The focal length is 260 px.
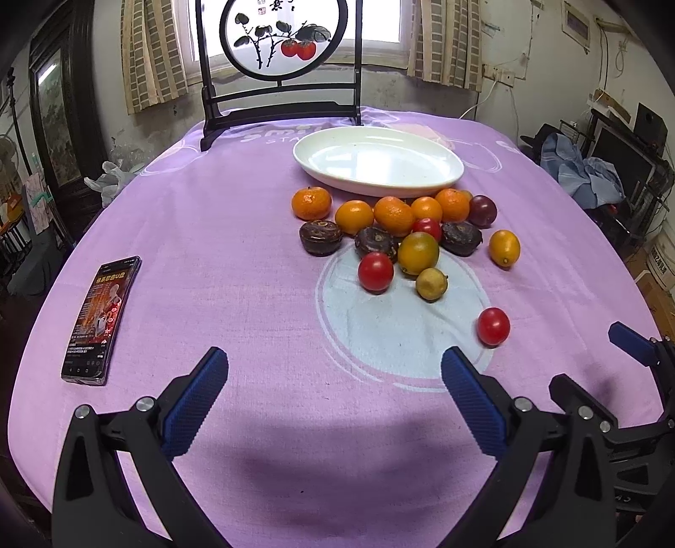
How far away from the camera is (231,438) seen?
0.137 meters

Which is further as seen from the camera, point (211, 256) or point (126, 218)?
point (126, 218)

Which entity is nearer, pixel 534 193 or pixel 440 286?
pixel 440 286

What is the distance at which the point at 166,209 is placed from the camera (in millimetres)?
307

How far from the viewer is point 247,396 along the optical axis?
6.23 inches

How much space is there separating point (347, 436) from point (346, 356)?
0.058 metres

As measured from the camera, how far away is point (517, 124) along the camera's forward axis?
3.116ft

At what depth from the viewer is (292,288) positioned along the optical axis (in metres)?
0.221

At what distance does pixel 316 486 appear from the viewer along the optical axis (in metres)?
0.119

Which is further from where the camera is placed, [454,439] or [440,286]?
[440,286]

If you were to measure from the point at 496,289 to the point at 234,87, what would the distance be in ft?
4.181

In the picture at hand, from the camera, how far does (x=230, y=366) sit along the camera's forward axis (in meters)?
0.173

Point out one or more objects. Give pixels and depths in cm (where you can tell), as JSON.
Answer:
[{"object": "round painted screen", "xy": [278, 63], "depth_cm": 40.7}, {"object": "white oval plate", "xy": [447, 179]}, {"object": "phone", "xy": [101, 318]}]

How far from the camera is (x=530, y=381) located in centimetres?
15.4

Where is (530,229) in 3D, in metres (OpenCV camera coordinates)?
(0.275, -0.068, 0.281)

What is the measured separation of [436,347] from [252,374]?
138mm

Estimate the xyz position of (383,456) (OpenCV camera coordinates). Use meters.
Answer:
(0.031, 0.112, 0.131)

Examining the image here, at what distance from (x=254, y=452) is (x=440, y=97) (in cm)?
137.4
